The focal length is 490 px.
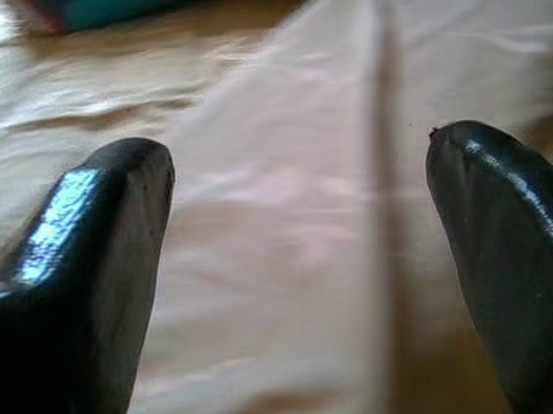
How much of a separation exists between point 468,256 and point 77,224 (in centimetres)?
6.2

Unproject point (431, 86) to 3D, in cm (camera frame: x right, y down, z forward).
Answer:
(13.2, -10.2, 40.3)

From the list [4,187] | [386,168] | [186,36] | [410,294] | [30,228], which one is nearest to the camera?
[30,228]

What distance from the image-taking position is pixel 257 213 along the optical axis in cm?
33.3

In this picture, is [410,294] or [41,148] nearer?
[410,294]

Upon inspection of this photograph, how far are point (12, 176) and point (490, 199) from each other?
665 mm

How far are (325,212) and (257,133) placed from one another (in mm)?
134

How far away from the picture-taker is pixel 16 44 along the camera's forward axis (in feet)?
2.985

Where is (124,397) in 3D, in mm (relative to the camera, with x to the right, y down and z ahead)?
(-22, 28, 72)

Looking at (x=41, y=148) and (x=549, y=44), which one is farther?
(x=41, y=148)

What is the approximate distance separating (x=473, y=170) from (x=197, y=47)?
773 millimetres

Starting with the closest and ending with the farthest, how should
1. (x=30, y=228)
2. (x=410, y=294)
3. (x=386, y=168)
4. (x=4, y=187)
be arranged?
(x=30, y=228) < (x=410, y=294) < (x=386, y=168) < (x=4, y=187)

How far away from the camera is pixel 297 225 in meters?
0.312

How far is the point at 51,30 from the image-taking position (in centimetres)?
88.5

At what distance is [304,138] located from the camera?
392mm

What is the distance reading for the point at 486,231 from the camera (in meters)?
0.074

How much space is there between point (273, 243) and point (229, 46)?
55.0 centimetres

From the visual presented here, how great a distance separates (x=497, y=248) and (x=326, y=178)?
0.892 ft

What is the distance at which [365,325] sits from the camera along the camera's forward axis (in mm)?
232

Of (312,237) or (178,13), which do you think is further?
(178,13)

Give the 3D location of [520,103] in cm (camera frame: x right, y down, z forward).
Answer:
(18.6, -7.9, 35.6)

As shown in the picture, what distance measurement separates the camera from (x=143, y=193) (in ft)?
0.263

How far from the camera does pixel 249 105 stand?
46.1 cm
